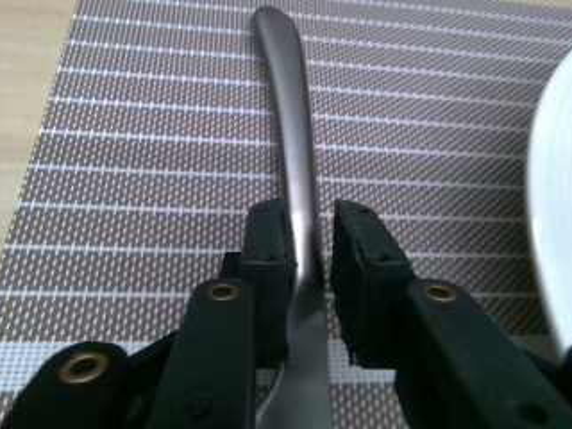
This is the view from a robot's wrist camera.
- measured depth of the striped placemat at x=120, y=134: 0.122 meters.
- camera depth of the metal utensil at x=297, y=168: 0.103 meters.
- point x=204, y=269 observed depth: 0.109 meters.
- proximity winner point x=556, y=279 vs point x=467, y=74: Point x=556, y=279.
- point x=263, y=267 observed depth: 0.072 meters.
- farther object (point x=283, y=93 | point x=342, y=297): Point x=283, y=93.
